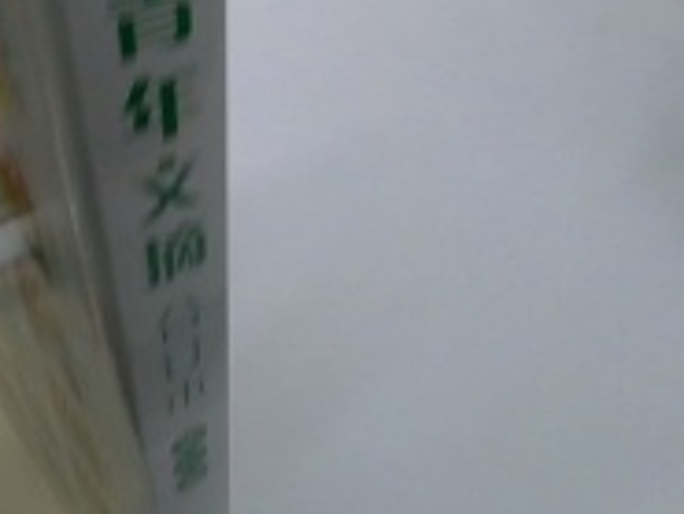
Query: In terms of depth, which comes first from the camera: the point at 619,31 or the point at 186,83?
Result: The point at 186,83
Query: Given the point at 464,97 and the point at 127,49, return the one farther from the camera.
Result: The point at 464,97
Query: Give me the range from the camera to the point at 112,79. Give it in inches.
Result: 2.9 in
Query: Which sits in front relative to the camera, the point at 42,83 or the point at 537,149?
Result: The point at 42,83
Query: How far do you reckon the point at 127,49 is from the point at 42,83, in inches?
Result: 0.4 in
Query: In three-dimensional space, how far apart are the point at 112,79 and the point at 186,83, in inches?
Result: 0.3 in
